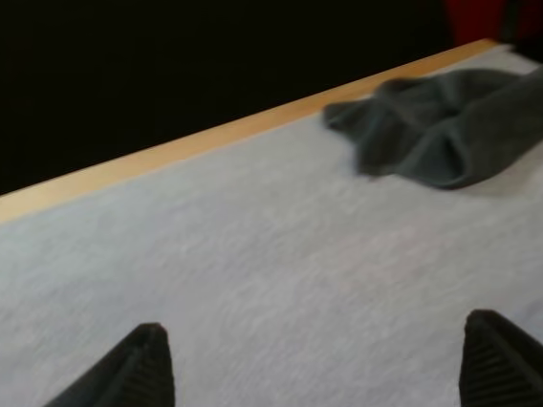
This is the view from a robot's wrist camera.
<question>Where along the depth axis is the point at 279,65, counting from the camera? No need to be exact.</question>
<answer>990mm</answer>
<question>Depth to the point at 401,166, please. No need to be exact.</question>
<answer>630mm</answer>
<question>Estimate the distance from the camera to the point at 488,401. No need to be exact.</question>
<answer>92mm</answer>
<question>Measure how far the point at 249,143 and the point at 488,401 are from each other. No need to be exact.</question>
<answer>634mm</answer>
